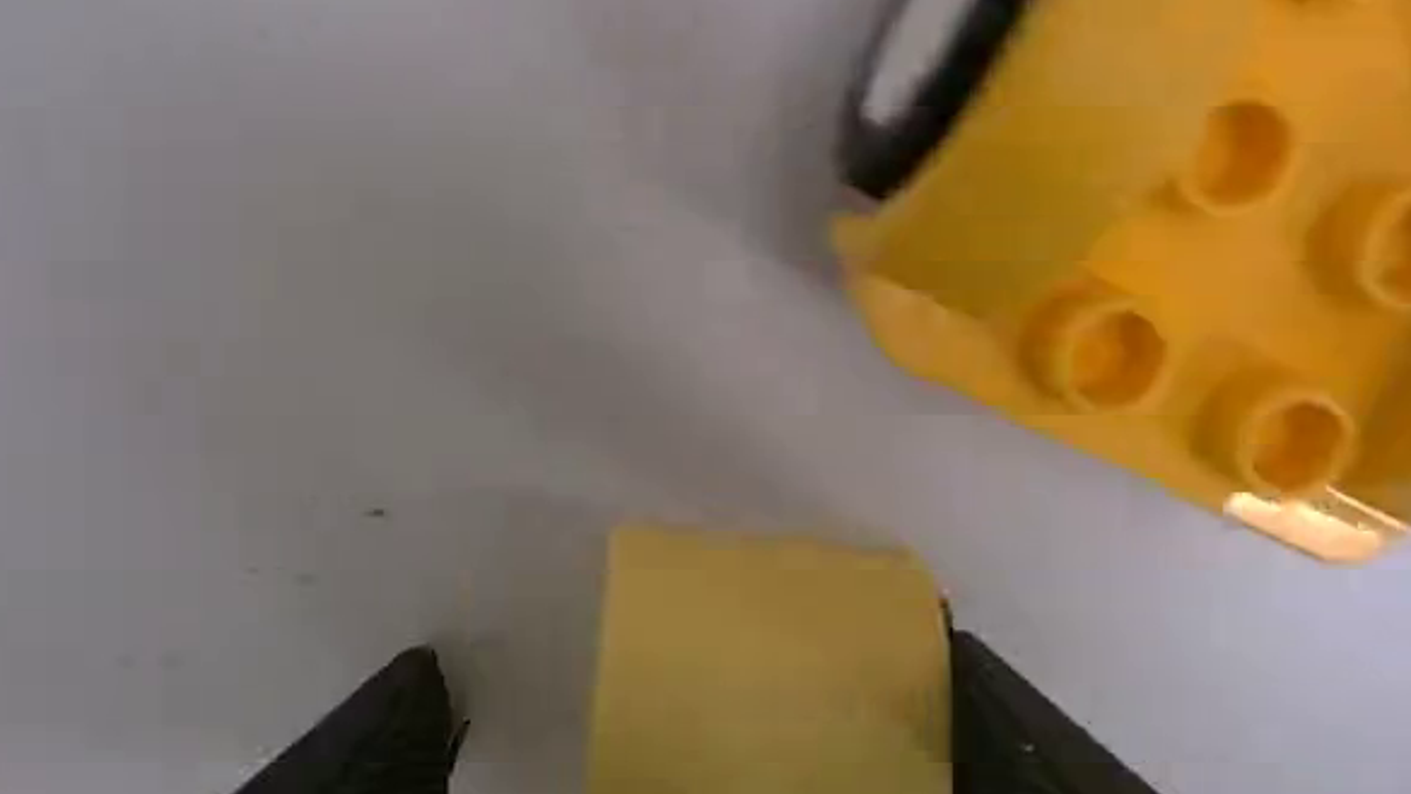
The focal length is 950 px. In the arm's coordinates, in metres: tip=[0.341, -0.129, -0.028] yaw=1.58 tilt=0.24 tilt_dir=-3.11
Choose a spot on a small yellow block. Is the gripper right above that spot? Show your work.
Small yellow block: pixel (765, 703)
Spot straight below the gripper: (688, 689)
Gap right in the image ≈ 0.007 m
Gap up in the image ≈ 0.008 m
Image right, in the arm's axes = (cos(yaw), sin(yaw)) = (cos(1.58), sin(1.58)) = (-0.009, 1.000)
Image up, in the arm's axes = (-sin(yaw), cos(yaw)) = (-1.000, -0.009)
Move = gap right × image right + gap up × image up = 0.007 × (-0.009, 1.000) + 0.008 × (-1.000, -0.009) = (-0.008, 0.007) m
Target = tip + move = (0.341, -0.129) + (-0.008, 0.007) = (0.333, -0.122) m
Length of the move = √((-0.008)² + 0.007²) = 0.011 m
Lined up (within 0.02 m)? 0.011 < 0.02, so yes
